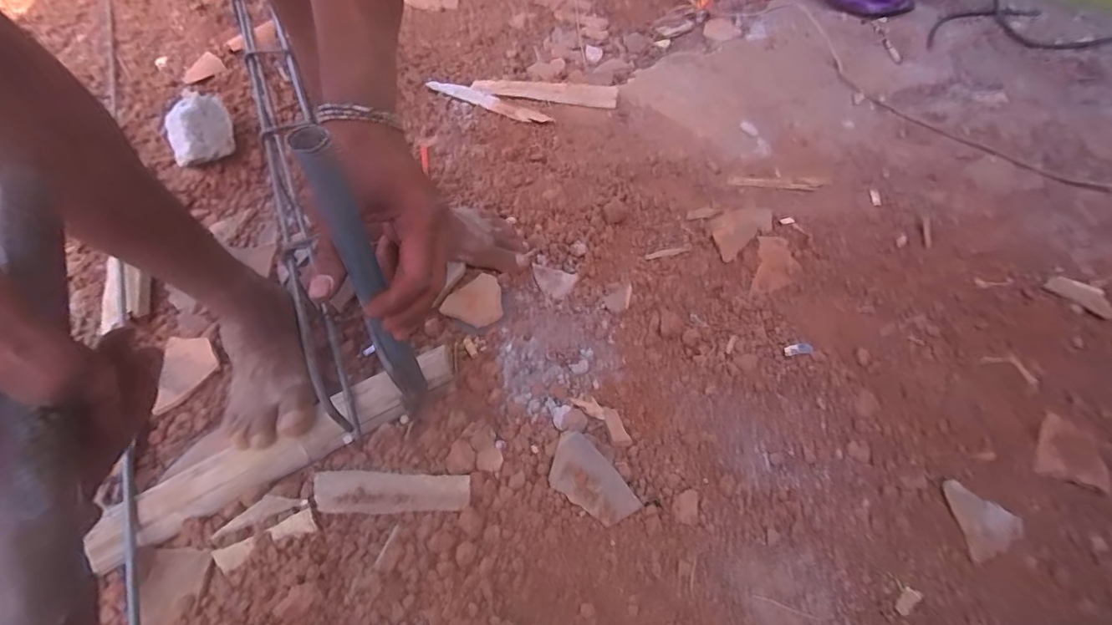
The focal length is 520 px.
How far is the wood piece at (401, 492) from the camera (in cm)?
48.1
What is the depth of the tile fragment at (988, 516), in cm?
43.8
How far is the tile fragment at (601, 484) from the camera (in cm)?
47.7
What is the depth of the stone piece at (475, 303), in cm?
62.4
